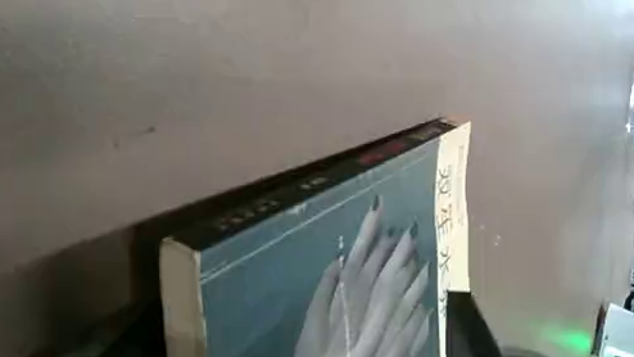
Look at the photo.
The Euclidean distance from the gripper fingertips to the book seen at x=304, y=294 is 5 mm.
